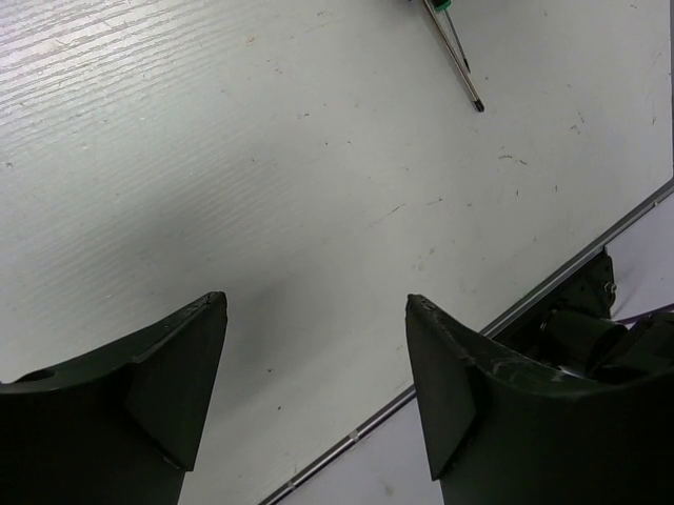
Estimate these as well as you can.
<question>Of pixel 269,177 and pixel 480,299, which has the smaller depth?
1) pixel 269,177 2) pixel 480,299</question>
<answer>1)</answer>
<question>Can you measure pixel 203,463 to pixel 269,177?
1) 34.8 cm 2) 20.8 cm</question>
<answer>2)</answer>
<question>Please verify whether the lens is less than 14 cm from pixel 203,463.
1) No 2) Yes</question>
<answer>1)</answer>
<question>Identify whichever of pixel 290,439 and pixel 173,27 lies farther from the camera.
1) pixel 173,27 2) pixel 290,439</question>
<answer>2)</answer>
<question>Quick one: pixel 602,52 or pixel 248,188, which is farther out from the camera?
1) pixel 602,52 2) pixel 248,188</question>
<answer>1)</answer>
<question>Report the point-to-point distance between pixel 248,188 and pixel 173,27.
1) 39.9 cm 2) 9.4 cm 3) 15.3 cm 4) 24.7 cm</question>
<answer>2)</answer>
